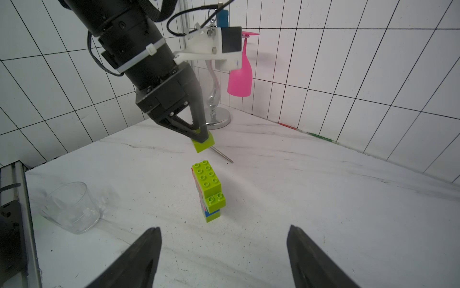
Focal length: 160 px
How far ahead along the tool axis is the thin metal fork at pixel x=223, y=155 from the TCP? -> 14.4 inches
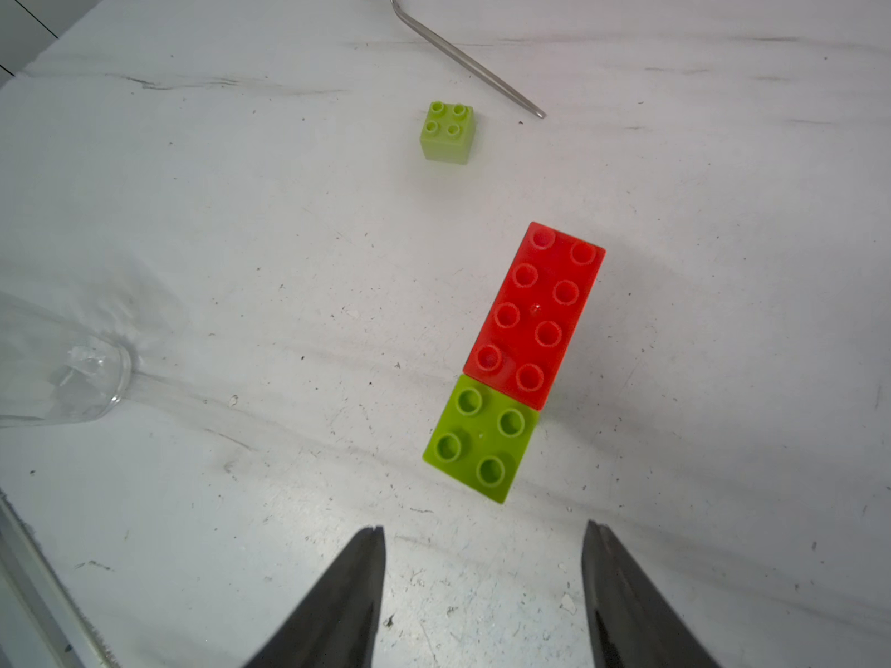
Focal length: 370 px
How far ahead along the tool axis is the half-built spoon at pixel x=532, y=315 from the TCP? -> 2.5 inches
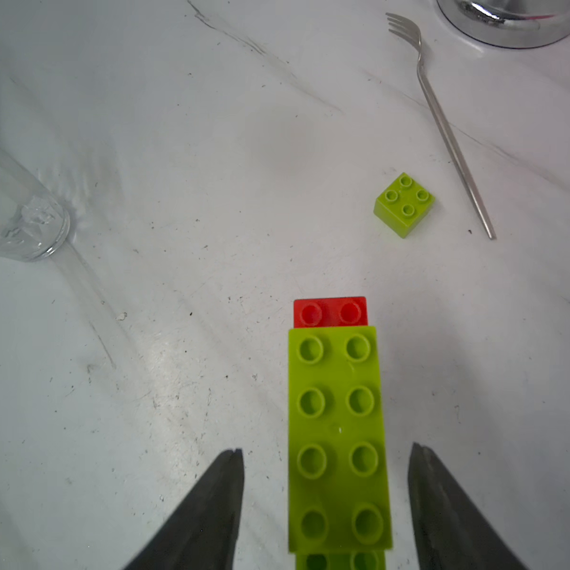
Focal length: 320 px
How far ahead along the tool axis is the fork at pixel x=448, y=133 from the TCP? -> 9.2 inches
